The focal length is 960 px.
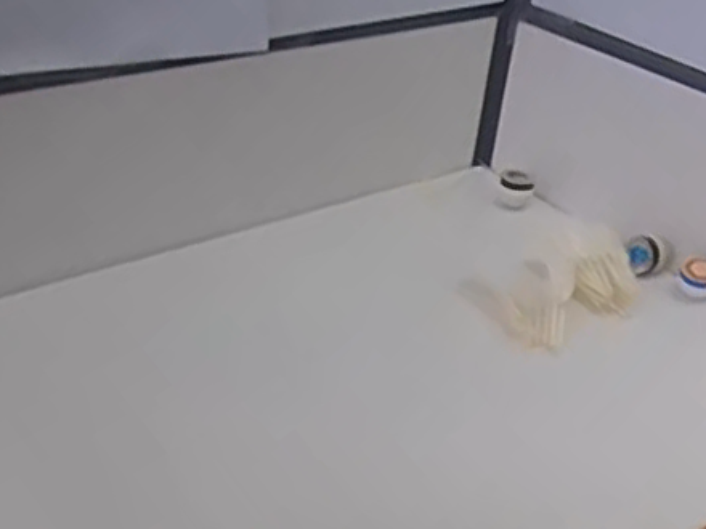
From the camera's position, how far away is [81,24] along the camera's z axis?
1.664ft

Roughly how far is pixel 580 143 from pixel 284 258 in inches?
9.66

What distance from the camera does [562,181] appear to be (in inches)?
29.61

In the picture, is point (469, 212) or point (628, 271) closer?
point (628, 271)

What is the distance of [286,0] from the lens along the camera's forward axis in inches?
28.57

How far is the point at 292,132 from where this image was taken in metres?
0.651

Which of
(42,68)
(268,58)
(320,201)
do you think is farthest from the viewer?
(320,201)

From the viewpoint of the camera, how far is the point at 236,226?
2.177 ft

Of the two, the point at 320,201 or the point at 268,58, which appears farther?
the point at 320,201

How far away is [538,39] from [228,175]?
0.264 metres

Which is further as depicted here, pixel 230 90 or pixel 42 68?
pixel 230 90

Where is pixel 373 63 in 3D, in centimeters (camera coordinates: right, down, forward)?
(1.4, -14.0, 67.2)

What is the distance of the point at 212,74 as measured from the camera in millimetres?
603

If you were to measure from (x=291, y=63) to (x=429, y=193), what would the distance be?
175mm

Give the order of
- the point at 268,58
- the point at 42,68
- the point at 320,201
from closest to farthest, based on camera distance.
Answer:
the point at 42,68 < the point at 268,58 < the point at 320,201

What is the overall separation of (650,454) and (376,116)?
1.211 feet

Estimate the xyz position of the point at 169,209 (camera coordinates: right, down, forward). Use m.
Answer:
(-0.120, -0.036, 0.629)

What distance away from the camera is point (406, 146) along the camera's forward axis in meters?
0.731

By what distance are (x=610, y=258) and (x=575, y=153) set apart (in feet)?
0.438

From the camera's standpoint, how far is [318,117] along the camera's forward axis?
2.174 ft

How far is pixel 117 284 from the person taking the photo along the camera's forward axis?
0.628 m

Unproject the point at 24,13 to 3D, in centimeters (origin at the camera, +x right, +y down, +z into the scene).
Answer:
(-15.0, -11.5, 43.6)

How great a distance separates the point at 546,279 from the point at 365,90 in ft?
0.609
